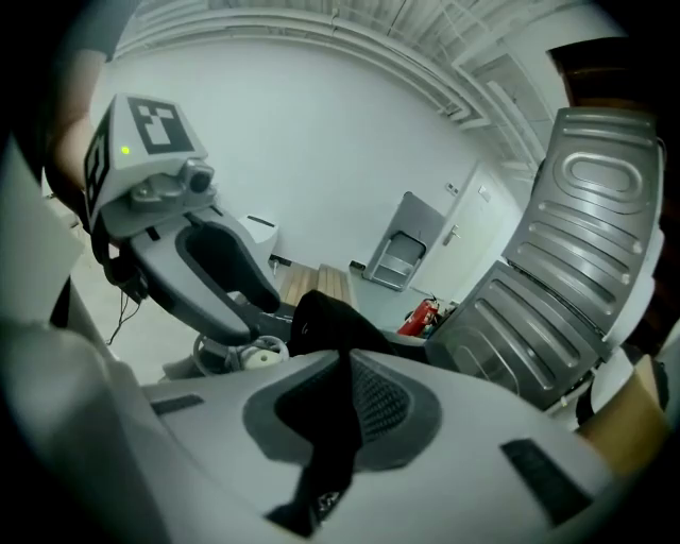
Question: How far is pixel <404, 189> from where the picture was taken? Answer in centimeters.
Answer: I'd say 170.0 centimeters.

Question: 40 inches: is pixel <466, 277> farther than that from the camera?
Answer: Yes

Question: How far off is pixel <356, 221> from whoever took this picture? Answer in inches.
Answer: Around 72.4 inches.

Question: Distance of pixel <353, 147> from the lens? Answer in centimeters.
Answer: 144.4 centimeters.

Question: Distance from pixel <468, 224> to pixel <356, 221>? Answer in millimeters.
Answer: 1682 millimeters or so.

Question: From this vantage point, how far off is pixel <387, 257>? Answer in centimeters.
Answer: Depth: 186.6 centimeters.

